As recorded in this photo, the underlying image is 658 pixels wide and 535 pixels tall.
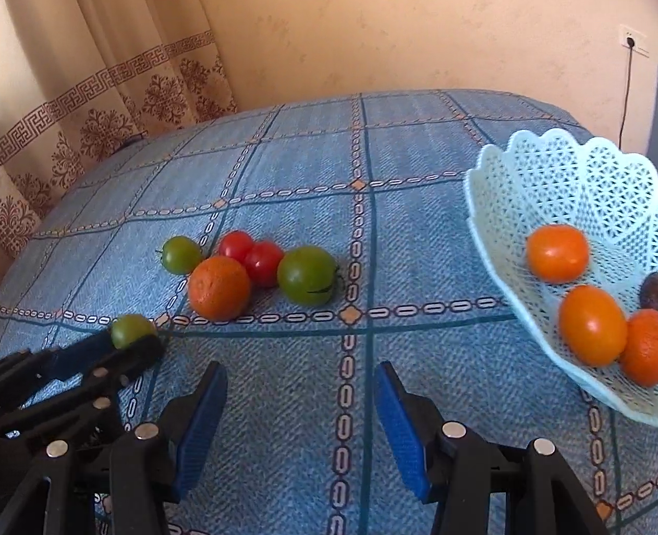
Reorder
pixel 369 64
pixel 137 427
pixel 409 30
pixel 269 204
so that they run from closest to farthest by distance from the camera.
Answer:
pixel 137 427
pixel 269 204
pixel 409 30
pixel 369 64

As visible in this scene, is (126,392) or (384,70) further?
(384,70)

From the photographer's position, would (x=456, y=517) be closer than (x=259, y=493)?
Yes

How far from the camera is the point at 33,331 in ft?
0.669

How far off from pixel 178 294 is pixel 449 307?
179 mm

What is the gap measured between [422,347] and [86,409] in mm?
154

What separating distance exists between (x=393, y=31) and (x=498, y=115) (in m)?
0.716

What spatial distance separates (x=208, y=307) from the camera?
0.172m

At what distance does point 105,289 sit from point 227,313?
14.0 centimetres

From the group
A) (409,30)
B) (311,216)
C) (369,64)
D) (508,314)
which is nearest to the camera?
(508,314)

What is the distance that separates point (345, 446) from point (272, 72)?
1110 mm

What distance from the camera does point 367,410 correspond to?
0.456ft

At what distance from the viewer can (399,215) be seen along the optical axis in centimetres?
22.1

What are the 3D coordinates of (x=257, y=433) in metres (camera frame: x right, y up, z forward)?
(-0.033, -0.080, 0.138)

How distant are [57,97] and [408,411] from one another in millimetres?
763

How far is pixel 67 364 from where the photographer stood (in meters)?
0.130

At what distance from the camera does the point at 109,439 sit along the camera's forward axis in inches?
3.25

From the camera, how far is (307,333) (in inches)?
6.88

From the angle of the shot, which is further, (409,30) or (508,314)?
(409,30)

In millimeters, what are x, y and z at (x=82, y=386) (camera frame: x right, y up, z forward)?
(-101, -48, 97)

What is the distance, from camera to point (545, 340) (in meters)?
0.091

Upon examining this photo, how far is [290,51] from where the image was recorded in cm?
87.2

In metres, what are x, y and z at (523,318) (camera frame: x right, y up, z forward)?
(0.068, -0.016, 0.096)
